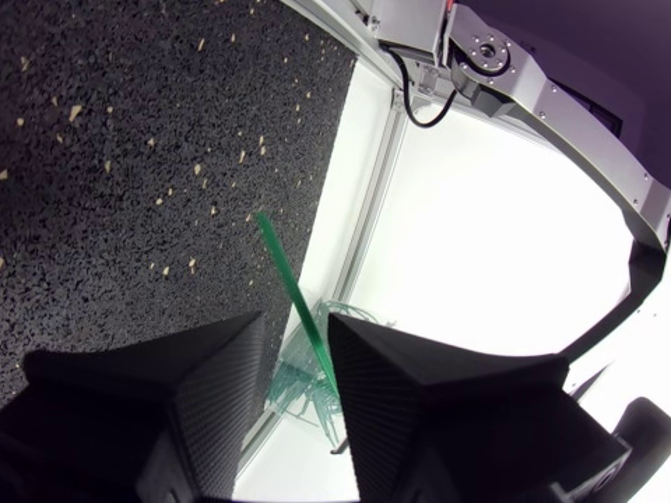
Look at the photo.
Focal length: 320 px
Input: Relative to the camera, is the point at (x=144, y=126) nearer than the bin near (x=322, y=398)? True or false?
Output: true
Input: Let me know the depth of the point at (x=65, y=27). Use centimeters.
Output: about 4.9 cm
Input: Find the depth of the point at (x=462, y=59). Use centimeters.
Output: about 21.6 cm
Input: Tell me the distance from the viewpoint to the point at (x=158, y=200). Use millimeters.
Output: about 127 mm
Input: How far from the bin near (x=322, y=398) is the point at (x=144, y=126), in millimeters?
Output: about 480 mm
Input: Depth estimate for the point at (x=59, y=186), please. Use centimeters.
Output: about 7.5 cm
